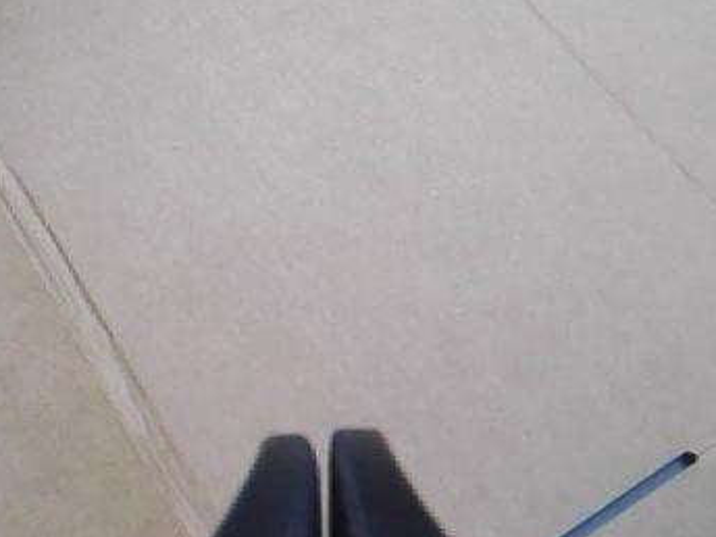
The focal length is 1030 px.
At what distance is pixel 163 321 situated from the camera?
0.27 meters

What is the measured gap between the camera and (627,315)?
28.7 cm

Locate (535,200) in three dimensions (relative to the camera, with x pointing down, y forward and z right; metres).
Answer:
(-0.020, 0.303, 0.052)

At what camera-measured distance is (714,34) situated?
0.34m

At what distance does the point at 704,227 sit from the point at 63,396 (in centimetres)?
18.6

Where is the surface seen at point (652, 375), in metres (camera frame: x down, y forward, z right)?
(0.028, 0.279, 0.078)

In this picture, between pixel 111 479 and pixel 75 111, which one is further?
pixel 75 111

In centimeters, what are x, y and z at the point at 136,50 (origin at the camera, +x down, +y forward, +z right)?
(-6.9, 32.0, -7.0)

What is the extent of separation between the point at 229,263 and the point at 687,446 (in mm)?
129

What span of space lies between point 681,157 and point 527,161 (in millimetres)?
47

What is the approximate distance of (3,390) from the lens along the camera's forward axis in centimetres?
26.1

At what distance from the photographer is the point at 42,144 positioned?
11.79 inches

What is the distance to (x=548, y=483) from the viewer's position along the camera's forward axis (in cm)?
26.2

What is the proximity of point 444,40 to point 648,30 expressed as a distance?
6.8 centimetres

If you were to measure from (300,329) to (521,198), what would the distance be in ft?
0.26

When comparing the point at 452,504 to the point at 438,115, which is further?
the point at 438,115

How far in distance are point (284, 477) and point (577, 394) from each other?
183mm

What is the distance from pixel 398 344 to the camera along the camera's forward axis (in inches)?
10.91

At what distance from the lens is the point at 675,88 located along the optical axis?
12.94 inches

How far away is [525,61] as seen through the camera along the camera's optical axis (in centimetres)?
33.0
